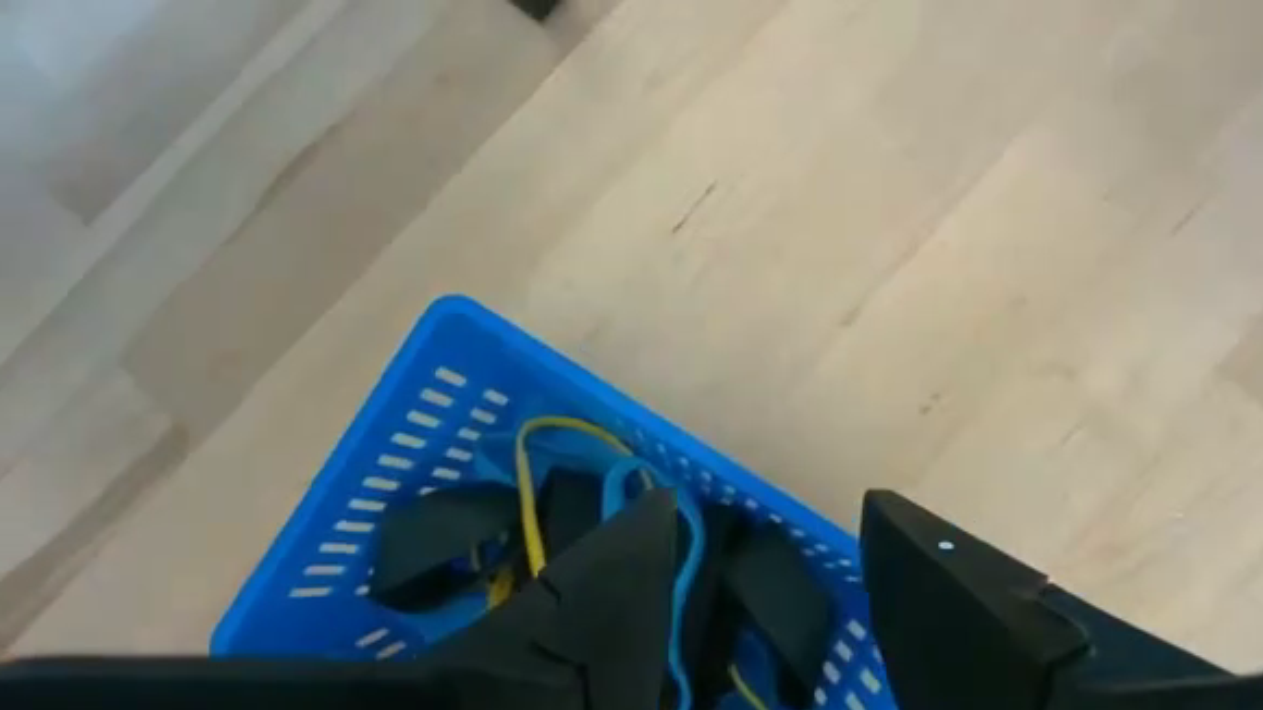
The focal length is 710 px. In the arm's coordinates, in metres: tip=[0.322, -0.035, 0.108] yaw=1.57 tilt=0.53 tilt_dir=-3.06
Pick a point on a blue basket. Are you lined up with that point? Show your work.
Blue basket: at (423, 425)
Going straight down, the gripper lands at: (754, 523)
Gap right in the picture ≈ -0.093 m
Gap up in the picture ≈ 0.027 m
Picture right, in the arm's axes = (cos(yaw), sin(yaw)) = (cos(1.57), sin(1.57)) = (0.001, 1.000)
Picture up, in the arm's axes = (-sin(yaw), cos(yaw)) = (-1.000, 0.001)
Move = gap right × picture right + gap up × picture up = -0.093 × (0.001, 1.000) + 0.027 × (-1.000, 0.001) = (-0.027, -0.093) m
Goal = tip + move = (0.322, -0.035) + (-0.027, -0.093) = (0.295, -0.128) m
Distance to move = √((-0.027)² + (-0.093)²) = 0.097 m
Lined up (within 0.02 m)? 0.097 ≥ 0.02, so no
